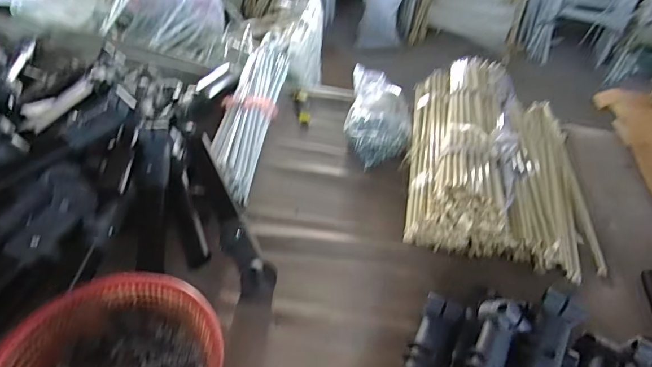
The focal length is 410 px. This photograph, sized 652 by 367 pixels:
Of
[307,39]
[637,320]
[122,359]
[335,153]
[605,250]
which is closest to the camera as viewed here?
[122,359]

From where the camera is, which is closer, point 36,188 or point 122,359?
point 122,359

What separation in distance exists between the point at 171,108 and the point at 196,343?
658 mm

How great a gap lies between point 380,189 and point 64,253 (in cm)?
67.3

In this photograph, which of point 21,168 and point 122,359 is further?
point 21,168

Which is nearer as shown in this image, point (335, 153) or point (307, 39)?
point (335, 153)

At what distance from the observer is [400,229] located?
903 mm

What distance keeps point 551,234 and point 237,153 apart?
72.3cm

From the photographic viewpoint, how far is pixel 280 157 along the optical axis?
1076 millimetres

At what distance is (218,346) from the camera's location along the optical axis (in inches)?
23.80

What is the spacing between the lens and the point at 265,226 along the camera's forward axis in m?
0.899

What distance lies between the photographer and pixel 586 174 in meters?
1.093

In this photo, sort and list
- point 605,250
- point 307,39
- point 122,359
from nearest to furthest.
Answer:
point 122,359, point 605,250, point 307,39

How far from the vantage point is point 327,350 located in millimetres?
694

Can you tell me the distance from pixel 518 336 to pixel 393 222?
0.358 metres

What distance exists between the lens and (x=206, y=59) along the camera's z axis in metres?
1.969

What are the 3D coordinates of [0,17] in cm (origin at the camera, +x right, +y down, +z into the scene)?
(-143.2, -72.8, 186.1)

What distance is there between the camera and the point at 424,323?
721 mm

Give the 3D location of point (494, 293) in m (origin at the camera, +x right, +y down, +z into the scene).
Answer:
(0.311, 0.203, 0.741)

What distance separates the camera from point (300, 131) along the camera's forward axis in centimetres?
119.8

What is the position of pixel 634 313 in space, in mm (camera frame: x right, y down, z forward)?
(606, 256, 782)

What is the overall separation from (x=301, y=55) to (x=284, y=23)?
245 mm

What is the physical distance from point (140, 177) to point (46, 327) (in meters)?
0.318
